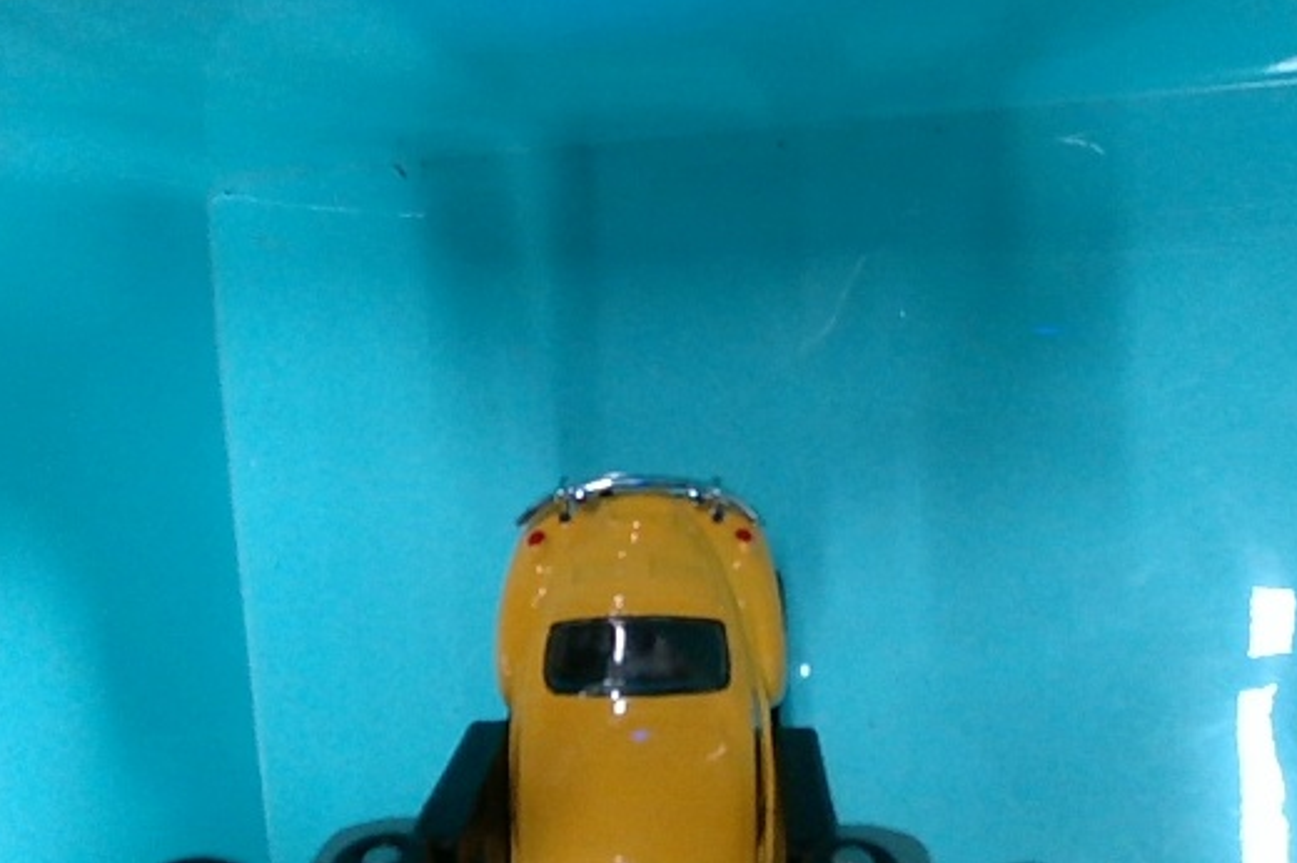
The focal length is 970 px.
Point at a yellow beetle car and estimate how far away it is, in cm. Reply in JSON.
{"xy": [642, 602], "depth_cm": 14.6}
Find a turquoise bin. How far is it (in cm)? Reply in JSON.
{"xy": [1001, 200], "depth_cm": 17.7}
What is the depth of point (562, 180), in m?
0.20
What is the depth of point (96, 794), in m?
0.22
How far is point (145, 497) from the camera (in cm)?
22.7
